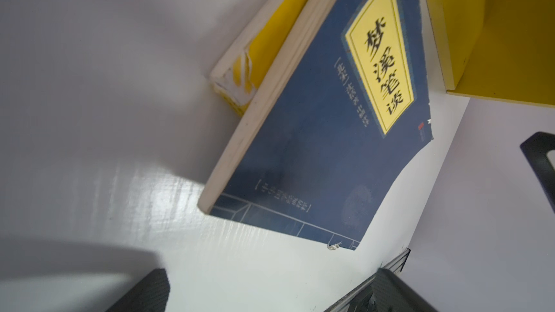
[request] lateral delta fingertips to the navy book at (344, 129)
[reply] right: 1.6 inches
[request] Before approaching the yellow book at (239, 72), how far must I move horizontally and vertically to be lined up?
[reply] left: 0.5 inches and up: 3.1 inches
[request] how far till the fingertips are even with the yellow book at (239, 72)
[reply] ~0.9 inches
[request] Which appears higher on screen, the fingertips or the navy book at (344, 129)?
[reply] the navy book at (344, 129)
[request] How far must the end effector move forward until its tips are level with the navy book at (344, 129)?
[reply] ~2.0 inches
